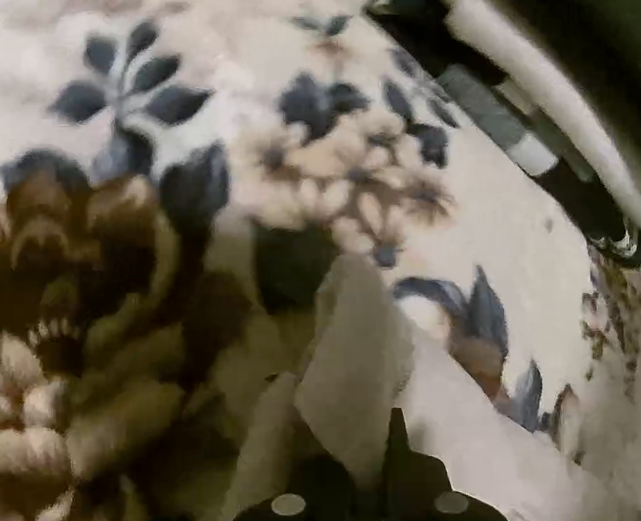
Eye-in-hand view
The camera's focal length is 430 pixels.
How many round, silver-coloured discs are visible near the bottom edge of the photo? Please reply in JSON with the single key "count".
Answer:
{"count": 2}
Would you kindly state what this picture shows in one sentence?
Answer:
The picture shows a dark gripper at the bottom edge, in front of a pale, crumpled-looking material and a large cream fabric patterned with flowers and dark leaves.
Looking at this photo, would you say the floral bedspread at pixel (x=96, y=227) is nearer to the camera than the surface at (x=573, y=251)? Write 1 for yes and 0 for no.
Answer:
1
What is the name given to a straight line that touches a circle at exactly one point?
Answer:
A tangent
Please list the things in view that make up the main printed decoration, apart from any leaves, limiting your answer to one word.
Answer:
Flowers
